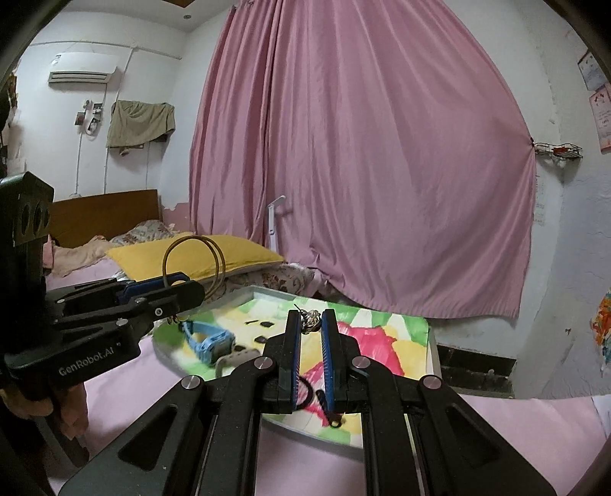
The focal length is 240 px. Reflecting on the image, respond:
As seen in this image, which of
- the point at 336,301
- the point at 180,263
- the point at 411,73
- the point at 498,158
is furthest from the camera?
the point at 336,301

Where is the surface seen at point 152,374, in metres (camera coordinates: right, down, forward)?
(-0.198, 0.150, 0.224)

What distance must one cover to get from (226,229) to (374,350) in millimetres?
1641

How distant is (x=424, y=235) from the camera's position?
3.545 feet

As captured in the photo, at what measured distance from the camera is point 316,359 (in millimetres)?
301

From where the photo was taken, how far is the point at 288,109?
4.291ft

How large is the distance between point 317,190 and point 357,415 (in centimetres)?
125.9

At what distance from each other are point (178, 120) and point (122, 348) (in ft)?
8.878

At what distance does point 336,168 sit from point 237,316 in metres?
1.101

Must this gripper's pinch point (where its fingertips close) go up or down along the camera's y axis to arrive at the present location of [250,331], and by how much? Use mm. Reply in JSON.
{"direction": "down", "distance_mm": 82}

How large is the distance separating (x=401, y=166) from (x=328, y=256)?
685 millimetres

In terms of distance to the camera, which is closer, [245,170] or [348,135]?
[348,135]

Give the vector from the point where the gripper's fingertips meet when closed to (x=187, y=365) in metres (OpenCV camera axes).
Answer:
(-0.157, 0.104, 0.124)

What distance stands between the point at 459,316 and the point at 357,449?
123.4cm

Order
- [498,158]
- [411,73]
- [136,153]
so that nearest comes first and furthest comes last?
[498,158]
[411,73]
[136,153]

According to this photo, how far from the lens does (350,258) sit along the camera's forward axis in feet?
4.436

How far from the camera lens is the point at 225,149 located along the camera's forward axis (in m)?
1.573

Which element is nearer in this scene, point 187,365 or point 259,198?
point 187,365

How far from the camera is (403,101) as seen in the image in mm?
950

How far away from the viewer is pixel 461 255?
1.013 metres

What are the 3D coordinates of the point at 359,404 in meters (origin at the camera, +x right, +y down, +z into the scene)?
(0.017, 0.049, 0.066)

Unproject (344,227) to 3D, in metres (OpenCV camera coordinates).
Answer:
(0.212, -0.167, 1.319)

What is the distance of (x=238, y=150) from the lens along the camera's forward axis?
1.502m

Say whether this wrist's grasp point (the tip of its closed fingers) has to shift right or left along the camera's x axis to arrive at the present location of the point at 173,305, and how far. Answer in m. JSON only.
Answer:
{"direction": "left", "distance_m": 0.085}

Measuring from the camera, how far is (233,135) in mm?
1535

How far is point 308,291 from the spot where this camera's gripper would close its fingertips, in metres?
1.068

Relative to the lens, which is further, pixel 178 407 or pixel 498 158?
pixel 498 158
